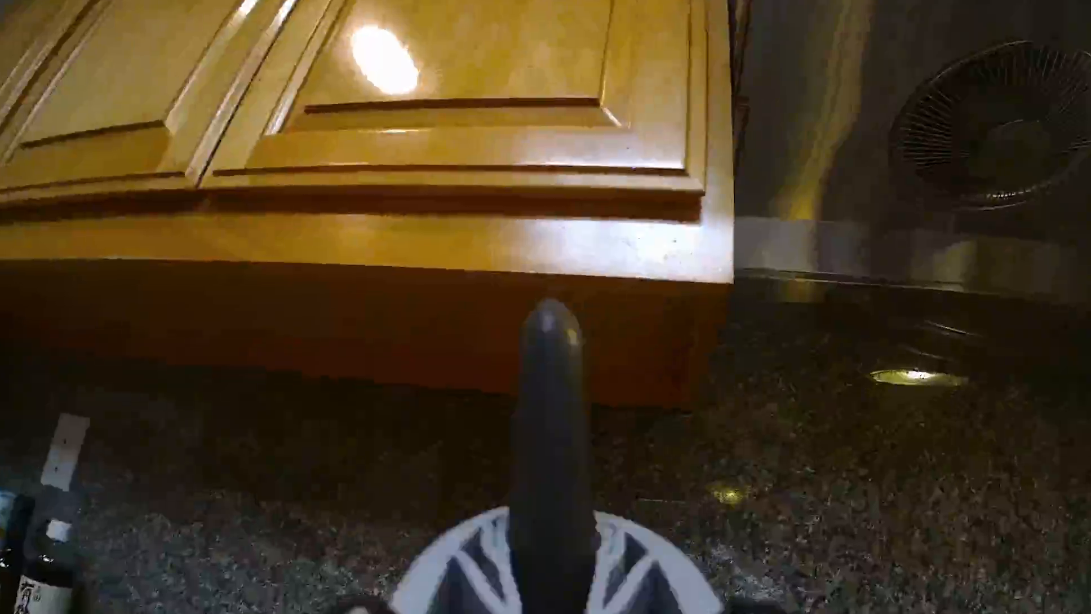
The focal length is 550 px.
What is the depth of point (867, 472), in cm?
55.7
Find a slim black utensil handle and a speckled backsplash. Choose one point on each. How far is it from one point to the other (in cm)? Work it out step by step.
Slim black utensil handle: at (550, 503), depth ≈ 10.2 cm
Speckled backsplash: at (1001, 557), depth ≈ 50.1 cm
Gap in the image plane ≈ 50.0 cm
Depth gap = 50.1 - 10.2 = 39.9 cm
Straight-line distance = sqrt(gap in the image plane^2 + depth gap^2) = sqrt(50.0^2 + 39.9^2) = 64.0 cm
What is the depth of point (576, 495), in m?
0.104
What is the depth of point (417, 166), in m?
0.400
